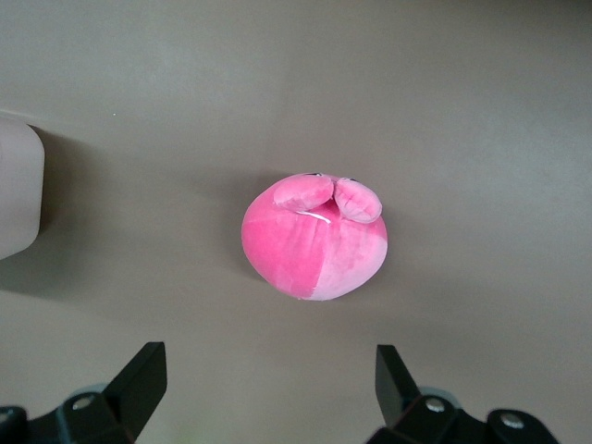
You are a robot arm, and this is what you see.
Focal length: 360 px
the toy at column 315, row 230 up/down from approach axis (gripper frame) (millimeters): up 25
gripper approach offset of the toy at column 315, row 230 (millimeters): 233
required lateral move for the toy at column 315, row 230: right
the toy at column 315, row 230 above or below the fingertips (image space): above
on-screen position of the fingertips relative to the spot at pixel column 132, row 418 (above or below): above
